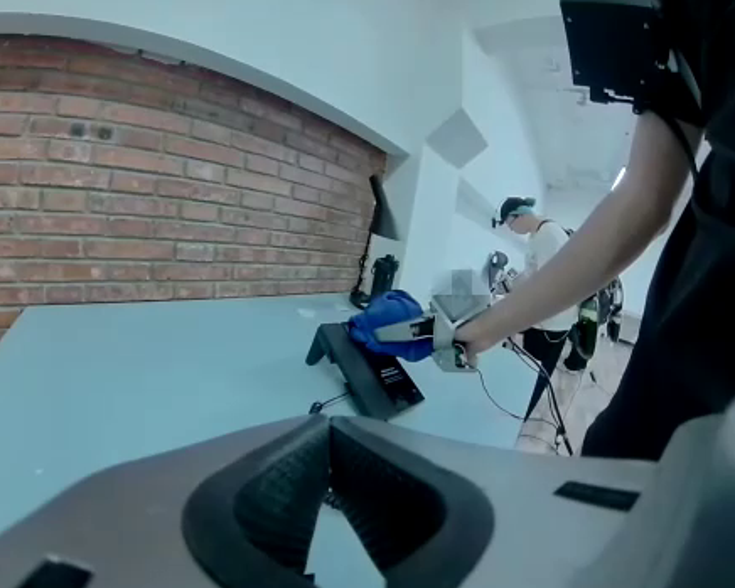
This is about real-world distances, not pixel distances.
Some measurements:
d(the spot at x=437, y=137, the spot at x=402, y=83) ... 28.4 centimeters
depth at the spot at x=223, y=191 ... 64.7 centimeters
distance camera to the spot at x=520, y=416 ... 47.2 centimeters
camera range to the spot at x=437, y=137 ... 103.8 centimeters
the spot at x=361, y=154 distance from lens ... 101.5 centimeters
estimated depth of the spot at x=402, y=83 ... 87.2 centimeters
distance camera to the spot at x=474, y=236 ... 240.2 centimeters
